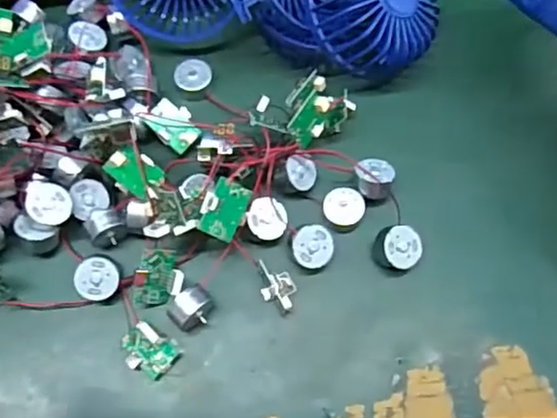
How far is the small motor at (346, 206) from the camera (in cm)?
33.9
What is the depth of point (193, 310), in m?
0.306
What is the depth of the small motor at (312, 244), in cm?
32.7
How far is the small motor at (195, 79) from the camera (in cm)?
37.6
